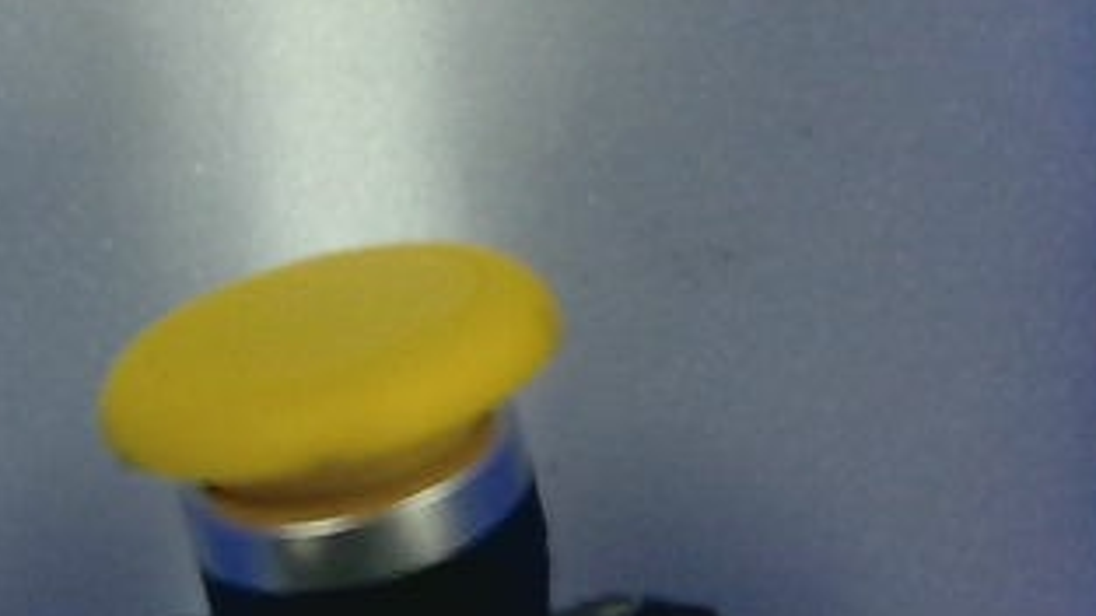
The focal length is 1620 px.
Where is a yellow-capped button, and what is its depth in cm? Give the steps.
Position in the image: (320, 379)
Edges: (111, 439), (557, 317)
Size in the image = sqrt((557 - 111)**2 + (439 - 317)**2) = 462 px
Physical size ~ 4.2 cm
Depth = focal length * physical size / size in the image = 1620 * 4.2 / 462 = 14.7 cm
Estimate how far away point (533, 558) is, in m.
0.143
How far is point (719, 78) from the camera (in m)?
0.185
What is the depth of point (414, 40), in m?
0.184
